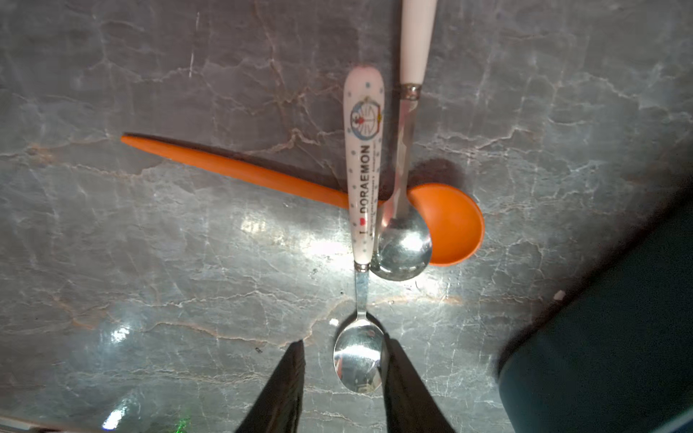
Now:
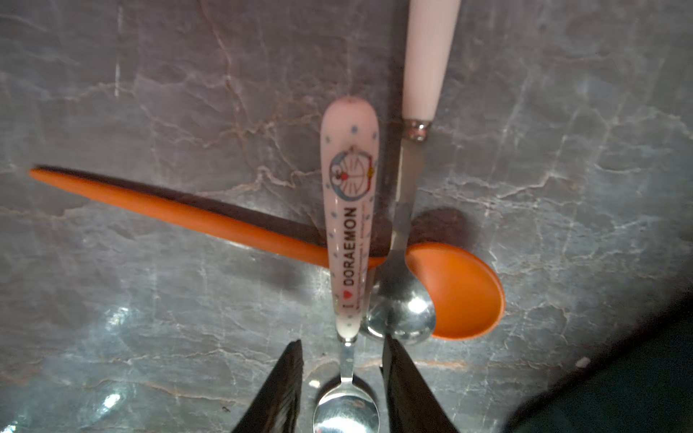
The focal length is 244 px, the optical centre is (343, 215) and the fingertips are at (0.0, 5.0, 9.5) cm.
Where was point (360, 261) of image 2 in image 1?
[372, 191]
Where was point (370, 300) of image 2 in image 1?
[380, 236]
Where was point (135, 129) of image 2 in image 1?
[201, 102]
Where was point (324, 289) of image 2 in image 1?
[342, 231]
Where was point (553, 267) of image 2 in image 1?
[525, 206]
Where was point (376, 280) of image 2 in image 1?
[384, 218]
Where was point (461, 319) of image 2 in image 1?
[452, 245]
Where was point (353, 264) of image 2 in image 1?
[367, 194]
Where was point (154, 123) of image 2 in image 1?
[216, 97]
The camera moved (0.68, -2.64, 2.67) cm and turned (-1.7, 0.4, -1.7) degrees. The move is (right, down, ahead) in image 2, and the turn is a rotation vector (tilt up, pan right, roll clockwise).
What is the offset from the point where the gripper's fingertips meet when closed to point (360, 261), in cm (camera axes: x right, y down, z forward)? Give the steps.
Same point in image 1: (372, 191)
Lens distortion: small
With the camera's turn undone = (372, 191) rotated by (1.7, -0.4, 1.7) degrees = (371, 185)
Disparity in y = 185 - 261 = -76 px
Pixels from centre = 185 - 215 = -30 px
Depth = (focal length · move down - pixels from centre · move ahead) / disparity = (244 · (-2.64) - (-30) · 2.67) / (-76) = (-644.16 - (-80.1)) / (-76) = -564.06 / (-76) = 7.4 cm
Right of the camera = (x - centre x) · depth / focal length = (360 - 343) · 7.4 / 244 = 0.5 cm
Down from the camera = (y - centre y) · depth / focal length = (261 - 215) · 7.4 / 244 = 1.4 cm
From the fingertips = (right, down, depth) - fingertips = (0.5, 1.4, 7.4) - (0.0, 5.0, 9.5) = (0.5, -3.6, -2.1) cm
Would closing now pinch that exact spot? no
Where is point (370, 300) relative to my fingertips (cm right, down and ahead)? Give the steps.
Same point in image 1: (380, 236)
Lens distortion: small
With the camera's turn undone = (380, 236) rotated by (1.7, -0.4, 1.7) degrees = (378, 230)
Disparity in y = 230 - 300 = -70 px
Pixels from centre = 230 - 215 = 15 px
Depth = (focal length · move down - pixels from centre · move ahead) / disparity = (244 · (-2.64) - 15 · 2.67) / (-70) = (-644.16 - 40.05) / (-70) = -684.21 / (-70) = 9.8 cm
Right of the camera ≈ 1.1 cm
Down from the camera ≈ 3.2 cm
From the fingertips = (right, down, depth) - fingertips = (1.1, 3.2, 9.8) - (0.0, 5.0, 9.5) = (1.1, -1.8, 0.3) cm
Would closing now pinch that exact spot? maybe
